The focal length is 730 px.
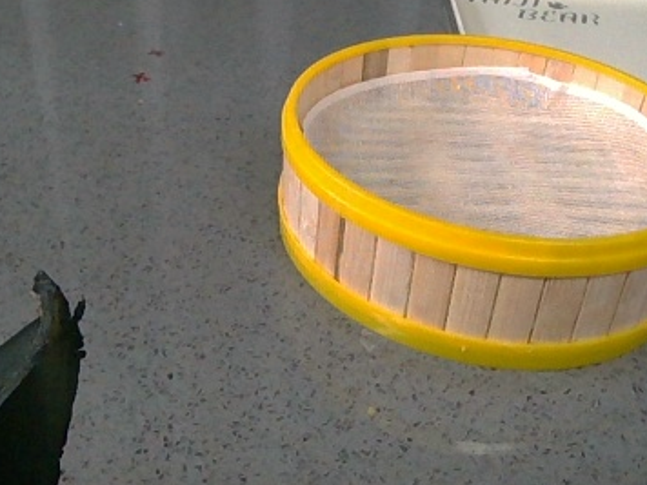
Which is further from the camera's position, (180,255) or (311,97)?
(311,97)

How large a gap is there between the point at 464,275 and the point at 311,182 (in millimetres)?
79

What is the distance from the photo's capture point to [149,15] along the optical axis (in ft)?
2.081

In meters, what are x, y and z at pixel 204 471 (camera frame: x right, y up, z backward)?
(-0.044, -0.083, -0.273)

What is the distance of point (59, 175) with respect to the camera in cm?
42.0

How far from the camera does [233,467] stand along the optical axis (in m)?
0.275

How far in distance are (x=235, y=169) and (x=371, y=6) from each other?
329 millimetres

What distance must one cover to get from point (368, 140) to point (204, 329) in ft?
0.497

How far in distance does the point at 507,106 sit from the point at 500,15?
28.3 centimetres

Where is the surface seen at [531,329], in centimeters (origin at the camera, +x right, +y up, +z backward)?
(8.7, -3.6, -30.9)

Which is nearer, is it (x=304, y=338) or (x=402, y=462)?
(x=402, y=462)

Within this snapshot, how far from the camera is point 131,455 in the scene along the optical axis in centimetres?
27.6

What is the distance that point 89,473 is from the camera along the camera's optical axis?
0.269 m

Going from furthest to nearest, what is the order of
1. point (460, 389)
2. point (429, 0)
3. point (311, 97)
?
point (429, 0) → point (311, 97) → point (460, 389)

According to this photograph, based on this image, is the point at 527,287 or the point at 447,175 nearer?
the point at 527,287

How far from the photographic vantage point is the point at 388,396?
305 millimetres

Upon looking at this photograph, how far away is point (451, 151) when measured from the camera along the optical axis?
415 millimetres

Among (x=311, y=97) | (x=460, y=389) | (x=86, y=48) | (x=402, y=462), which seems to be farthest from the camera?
(x=86, y=48)

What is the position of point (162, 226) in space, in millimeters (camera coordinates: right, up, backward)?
(-86, 9, -388)

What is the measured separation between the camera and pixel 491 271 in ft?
0.957

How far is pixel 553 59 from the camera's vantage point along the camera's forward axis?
0.445 meters

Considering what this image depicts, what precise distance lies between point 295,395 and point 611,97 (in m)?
0.268
